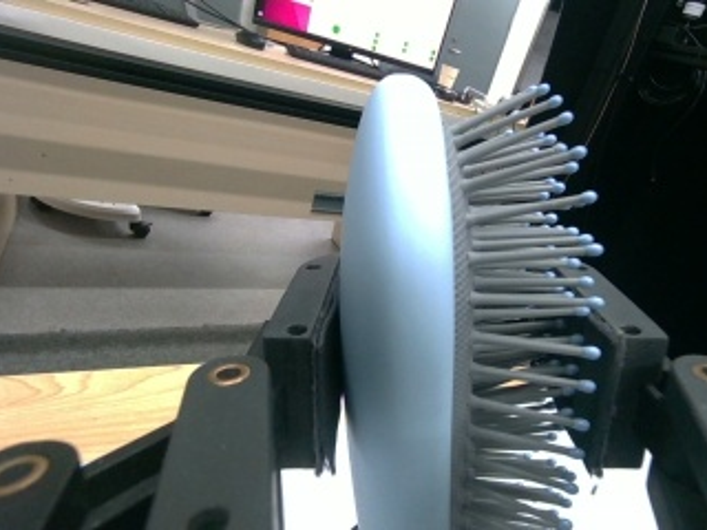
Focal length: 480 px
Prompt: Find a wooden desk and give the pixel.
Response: <124, 122>

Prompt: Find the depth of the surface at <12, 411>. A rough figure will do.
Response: 30 cm

